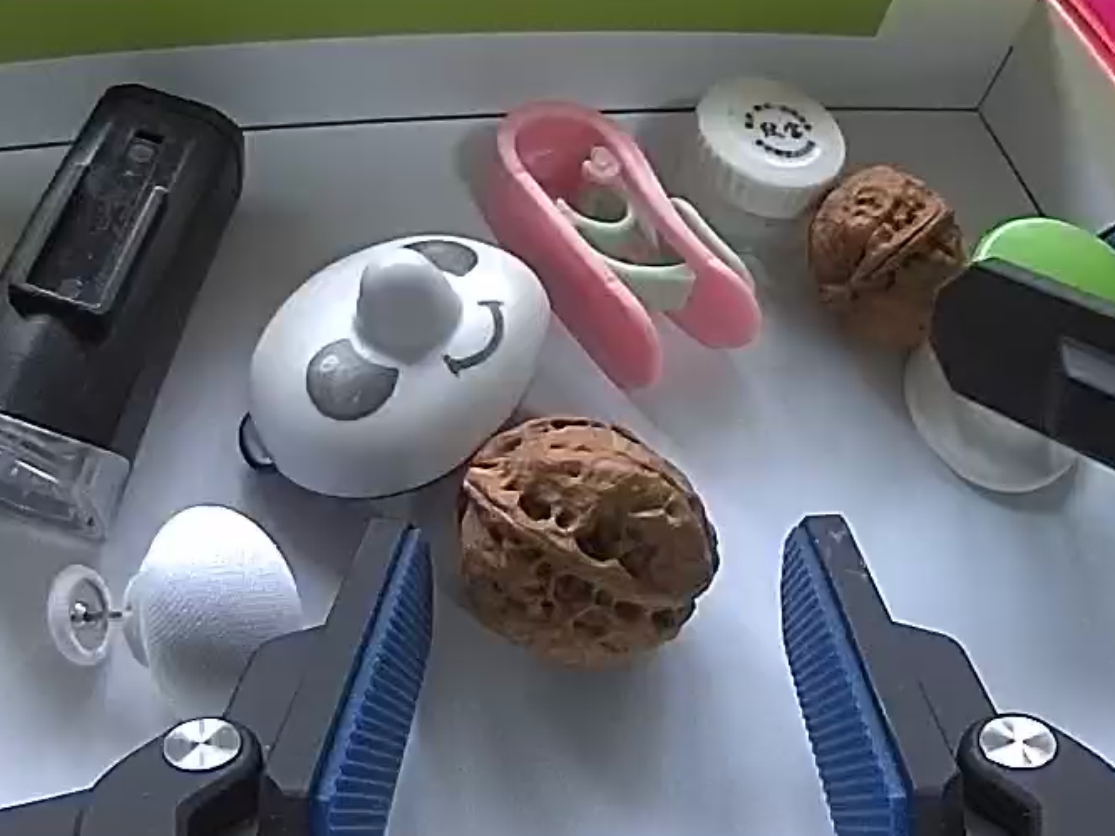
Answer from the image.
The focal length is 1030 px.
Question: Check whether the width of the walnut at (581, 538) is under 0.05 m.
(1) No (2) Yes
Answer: 2

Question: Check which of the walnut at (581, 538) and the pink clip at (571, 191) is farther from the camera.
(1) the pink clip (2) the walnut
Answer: 1

